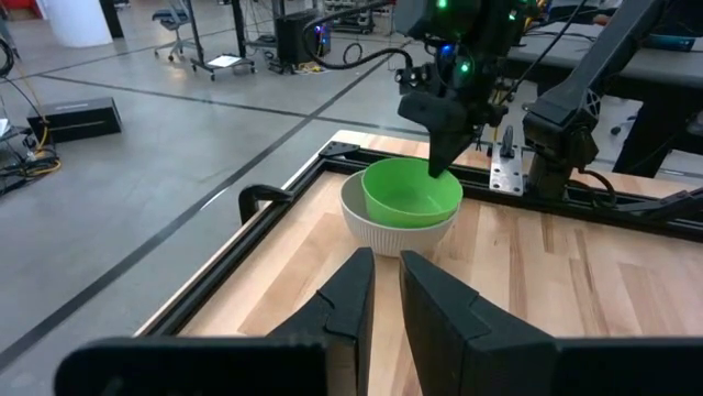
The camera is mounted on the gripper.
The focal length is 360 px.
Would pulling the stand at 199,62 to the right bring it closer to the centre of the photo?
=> Yes.
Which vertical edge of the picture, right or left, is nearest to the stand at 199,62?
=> Left.
